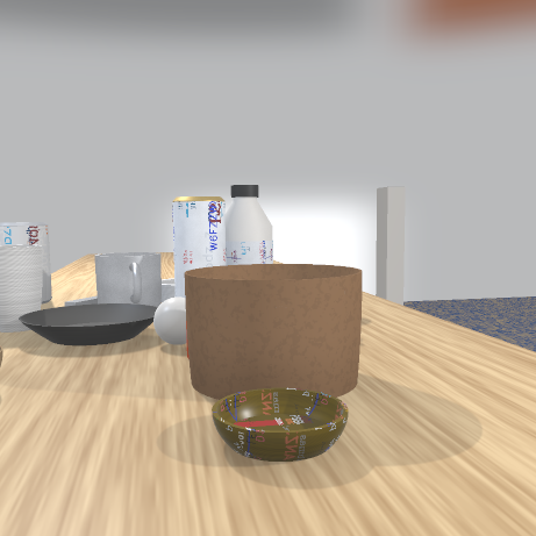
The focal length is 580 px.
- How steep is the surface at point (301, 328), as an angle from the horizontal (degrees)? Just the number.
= 89
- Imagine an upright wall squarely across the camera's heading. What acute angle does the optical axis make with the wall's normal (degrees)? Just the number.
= 5
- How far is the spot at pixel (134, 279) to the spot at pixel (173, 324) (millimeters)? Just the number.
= 188
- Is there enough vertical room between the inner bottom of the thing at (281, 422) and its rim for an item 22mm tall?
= no
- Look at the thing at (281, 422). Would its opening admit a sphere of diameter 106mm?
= no
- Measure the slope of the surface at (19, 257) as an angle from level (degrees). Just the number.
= 89
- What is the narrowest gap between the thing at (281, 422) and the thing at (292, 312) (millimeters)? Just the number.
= 19
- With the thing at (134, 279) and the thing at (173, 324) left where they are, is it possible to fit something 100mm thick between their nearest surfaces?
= yes
